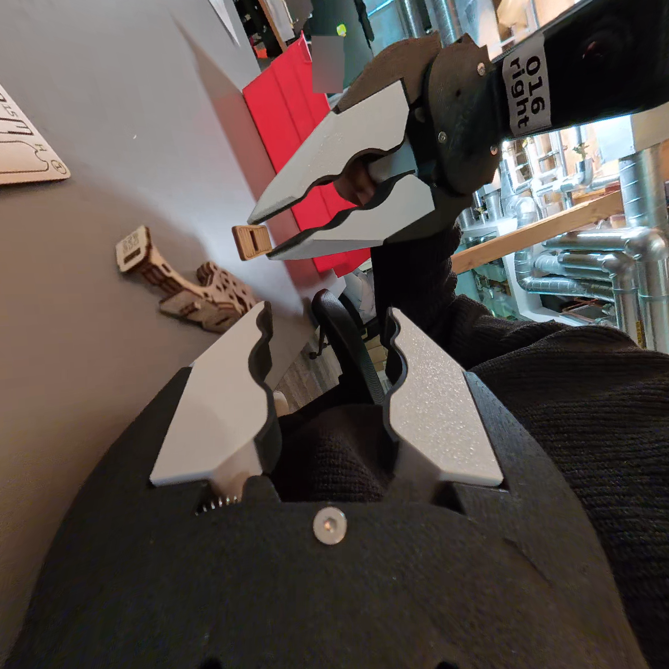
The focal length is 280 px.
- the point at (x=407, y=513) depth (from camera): 0.05 meters.
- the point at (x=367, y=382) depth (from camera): 0.35 meters.
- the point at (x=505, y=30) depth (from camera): 3.61 meters.
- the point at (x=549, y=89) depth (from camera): 0.13 meters.
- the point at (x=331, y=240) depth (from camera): 0.14 meters.
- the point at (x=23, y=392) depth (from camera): 0.08 meters.
